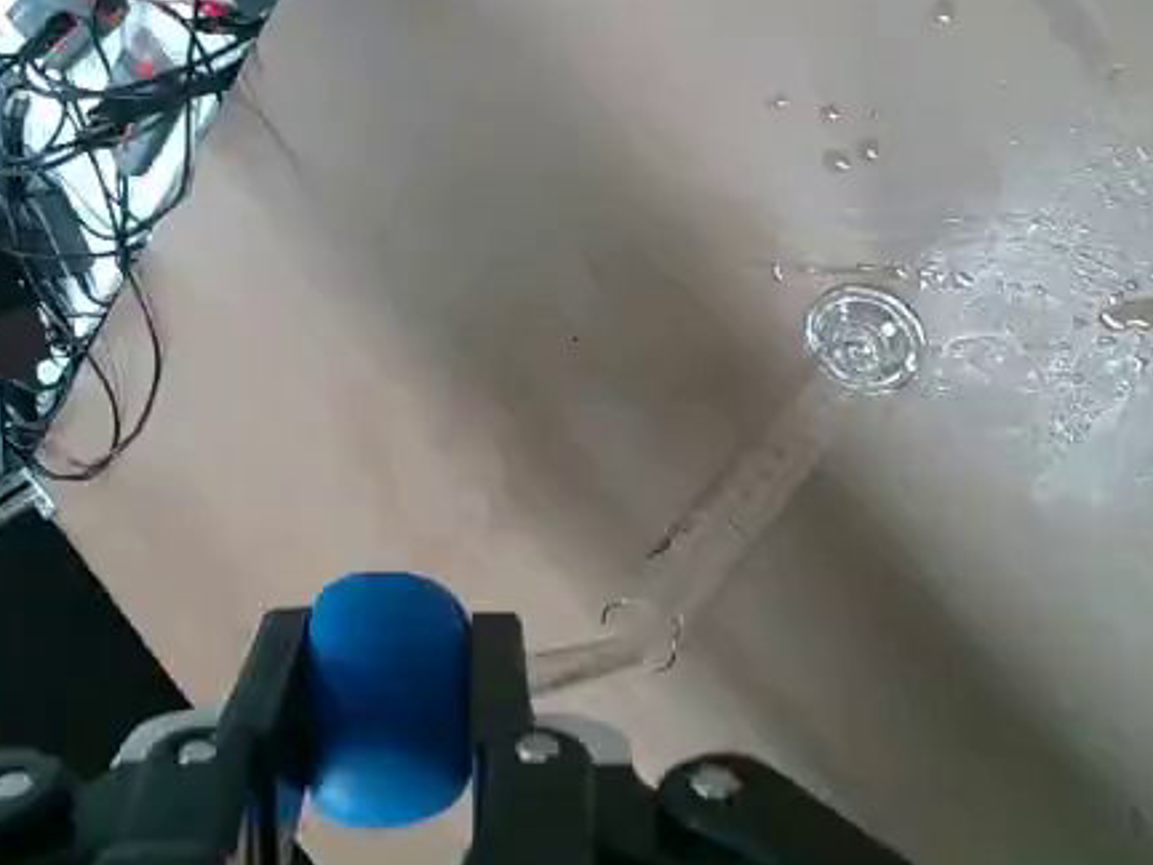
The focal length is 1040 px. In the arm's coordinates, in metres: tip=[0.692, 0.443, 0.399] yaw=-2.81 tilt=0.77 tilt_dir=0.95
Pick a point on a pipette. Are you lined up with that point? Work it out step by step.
Pipette: pixel (391, 746)
Going straight down, the gripper lands at: (1026, 41)
Gap right in the image ≈ 0.015 m (measured in the arm's xy plane; from this camera angle, the point appears left of the landing spot)
Gap up in the image ≈ 0.013 m (measured in the arm's xy plane; from this camera angle, the point appears below the landing spot)
Image right, in the arm's axes = (cos(yaw), sin(yaw)) = (cos(-2.81), sin(-2.81)) = (-0.946, -0.326)
Image up, in the arm's axes = (-sin(yaw), cos(yaw)) = (0.326, -0.946)
Move = gap right × image right + gap up × image up = 0.015 × (-0.946, -0.326) + 0.013 × (0.326, -0.946) = (-0.010, -0.017) m
Target = tip + move = (0.692, 0.443) + (-0.010, -0.017) = (0.682, 0.426) m
Length of the move = √((-0.010)² + (-0.017)²) = 0.01972 m
Lined up (within 0.02 m)? 0.01972 < 0.02, so yes
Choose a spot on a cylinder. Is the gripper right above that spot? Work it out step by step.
Cylinder: pixel (863, 340)
Going straight down, the gripper lands at: (1026, 41)
Gap right in the image ≈ -0.039 m
Gap up in the image ≈ -0.162 m
Image right, in the arm's axes = (cos(yaw), sin(yaw)) = (cos(-2.81), sin(-2.81)) = (-0.946, -0.326)
Image up, in the arm's axes = (-sin(yaw), cos(yaw)) = (0.326, -0.946)
Move = gap right × image right + gap up × image up = -0.039 × (-0.946, -0.326) + (-0.162) × (0.326, -0.946) = (-0.016, 0.166) m
Target = tip + move = (0.692, 0.443) + (-0.016, 0.166) = (0.676, 0.609) m
Length of the move = √((-0.016)² + 0.166²) = 0.167 m
Lined up (within 0.02 m)? 0.167 ≥ 0.02, so no
